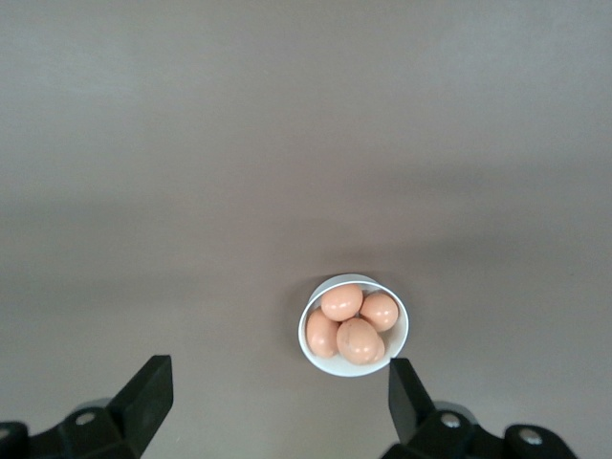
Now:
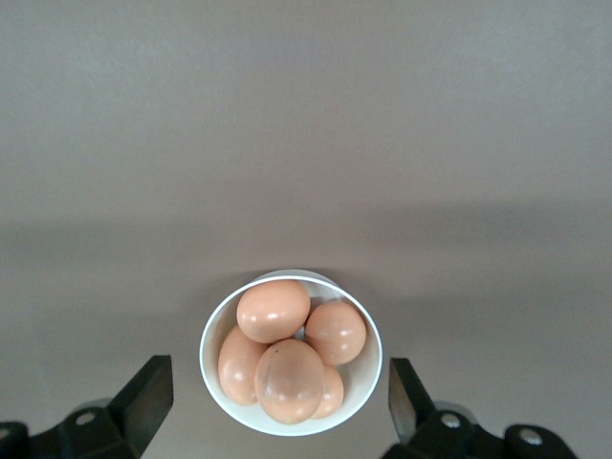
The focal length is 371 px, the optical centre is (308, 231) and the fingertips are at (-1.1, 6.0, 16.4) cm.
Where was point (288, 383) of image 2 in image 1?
[360, 342]
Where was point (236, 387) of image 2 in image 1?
[321, 348]
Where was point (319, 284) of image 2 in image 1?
[368, 284]
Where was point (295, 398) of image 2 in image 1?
[364, 350]
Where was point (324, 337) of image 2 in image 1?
[374, 315]
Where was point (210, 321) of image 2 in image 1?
[306, 310]
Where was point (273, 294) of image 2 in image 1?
[342, 292]
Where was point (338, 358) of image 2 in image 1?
[383, 327]
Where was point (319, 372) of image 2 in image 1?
[375, 335]
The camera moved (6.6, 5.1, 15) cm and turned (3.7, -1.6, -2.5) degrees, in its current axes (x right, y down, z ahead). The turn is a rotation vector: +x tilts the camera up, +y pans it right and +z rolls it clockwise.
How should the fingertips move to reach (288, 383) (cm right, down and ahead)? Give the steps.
Same point in image 1: (360, 342)
Lens distortion: small
Corrected for the turn = (360, 342) rotated by (-3.7, 1.6, 2.5) degrees = (366, 372)
Shift in x = 366 − 288 = 78 px
Pixels from centre = 366 − 308 = 58 px
Depth = (focal length × move right − pixels from centre × move ahead) / shift = (371 × 6.6 − 58 × 15) / 78 = (2448.6 − 870) / 78 = 1578.6 / 78 = 20.2 cm
Right of the camera = (x − centre x) × depth / focal length = (288 − 308) × 20.2 / 371 = -1.1 cm
Down from the camera = (y − centre y) × depth / focal length = (383 − 231) × 20.2 / 371 = 8.3 cm
Offset = (right, down, depth) − fingertips = (-1.1, 8.3, 20.2) − (-1.1, 6.0, 16.4) = (0.0, 2.3, 3.8) cm
Would closing now pinch that exact spot? no
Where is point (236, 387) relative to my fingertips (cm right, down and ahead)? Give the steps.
Same point in image 1: (321, 348)
Lens distortion: small
Corrected for the turn = (321, 348) rotated by (-3.7, 1.6, 2.5) degrees = (326, 376)
Shift in x = 326 − 236 = 90 px
Pixels from centre = 326 − 308 = 18 px
Depth = (focal length × move right − pixels from centre × move ahead) / shift = (371 × 6.6 − 18 × 15) / 90 = (2448.6 − 270) / 90 = 2178.6 / 90 = 24.2 cm
Right of the camera = (x − centre x) × depth / focal length = (236 − 308) × 24.2 / 371 = -4.7 cm
Down from the camera = (y − centre y) × depth / focal length = (387 − 231) × 24.2 / 371 = 10.2 cm
Offset = (right, down, depth) − fingertips = (-4.7, 10.2, 24.2) − (-1.1, 6.0, 16.4) = (-3.6, 4.2, 7.8) cm
Would closing now pinch that exact spot? no
